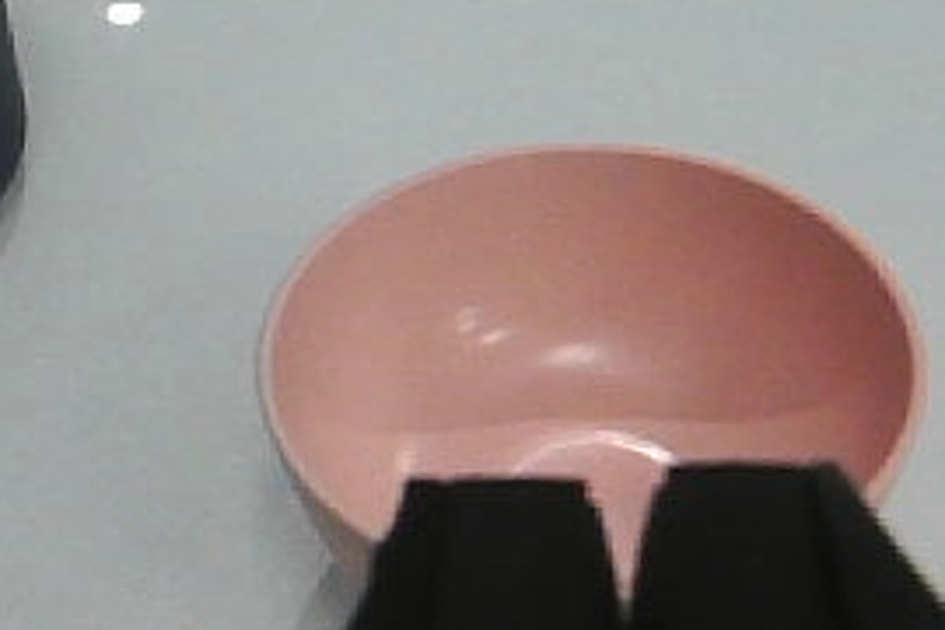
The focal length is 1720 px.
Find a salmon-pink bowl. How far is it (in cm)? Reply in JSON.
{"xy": [568, 313], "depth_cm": 40.7}
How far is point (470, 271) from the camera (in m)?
0.398
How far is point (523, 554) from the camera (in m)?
0.099
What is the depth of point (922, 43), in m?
0.547
